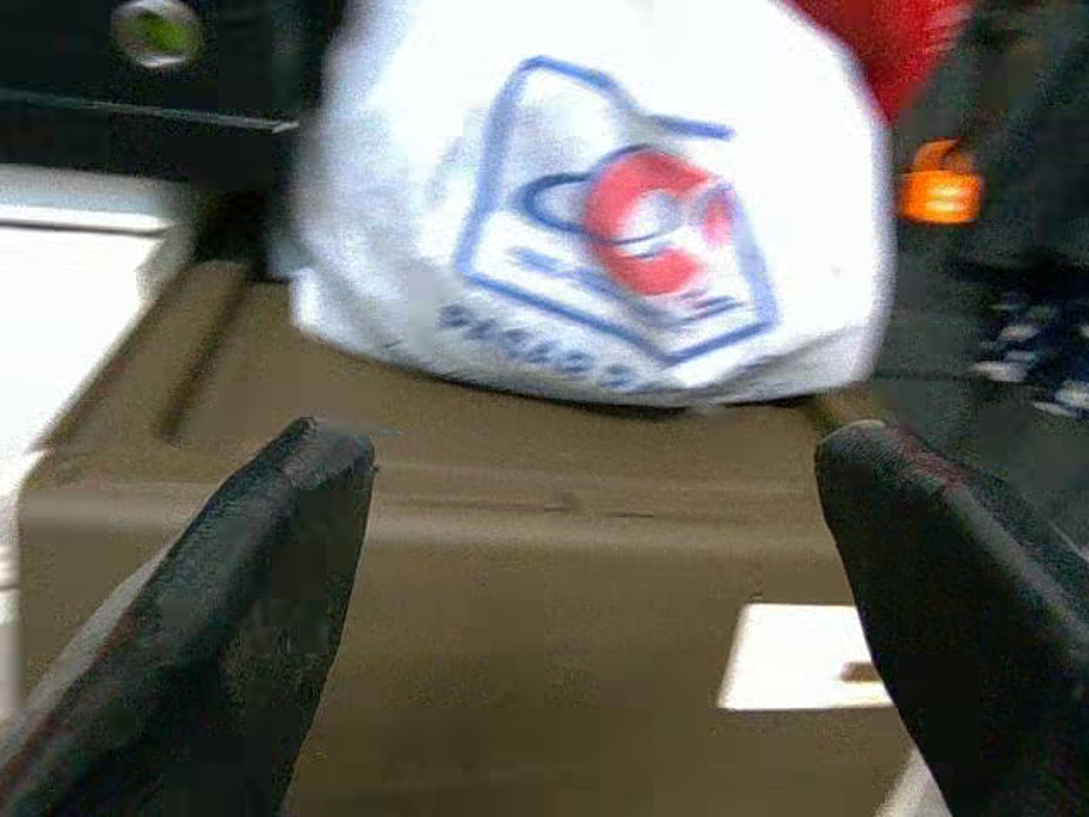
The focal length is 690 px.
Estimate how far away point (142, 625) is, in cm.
5.6
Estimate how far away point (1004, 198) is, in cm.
82.5
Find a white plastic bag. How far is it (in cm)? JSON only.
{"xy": [575, 199], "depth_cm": 28.9}
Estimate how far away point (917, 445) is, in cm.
8.5
